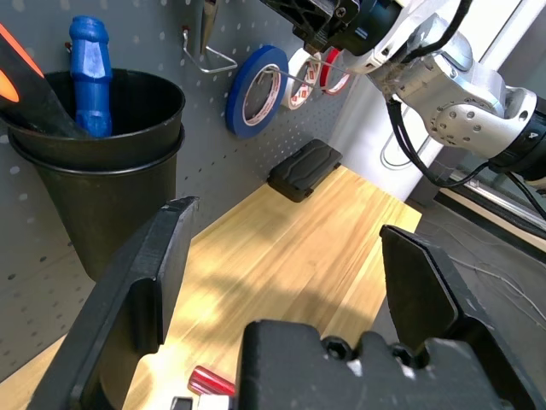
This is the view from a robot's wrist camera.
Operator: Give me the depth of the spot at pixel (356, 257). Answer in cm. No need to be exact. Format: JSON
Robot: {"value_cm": 57}
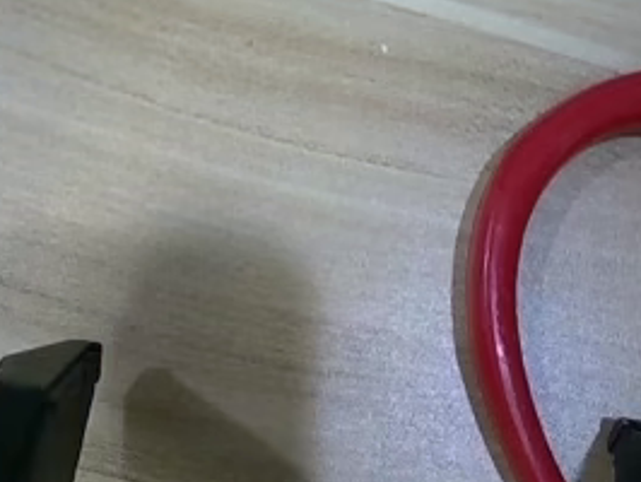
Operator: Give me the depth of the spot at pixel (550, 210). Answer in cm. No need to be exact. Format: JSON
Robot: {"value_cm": 13}
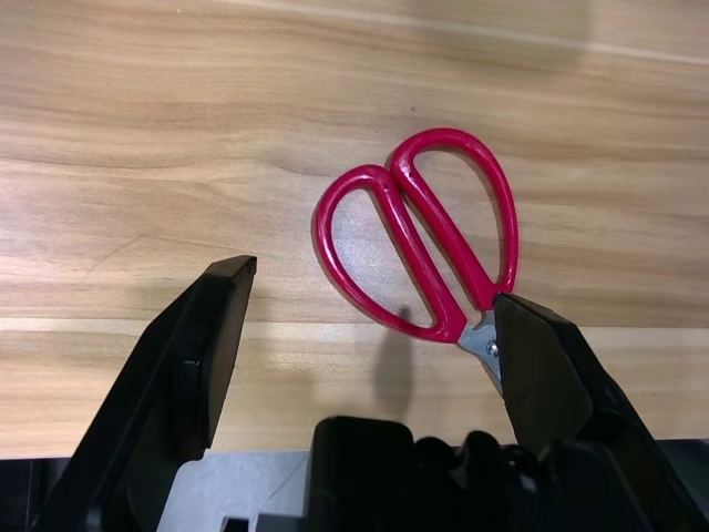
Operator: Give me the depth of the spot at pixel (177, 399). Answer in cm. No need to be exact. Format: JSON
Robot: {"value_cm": 8}
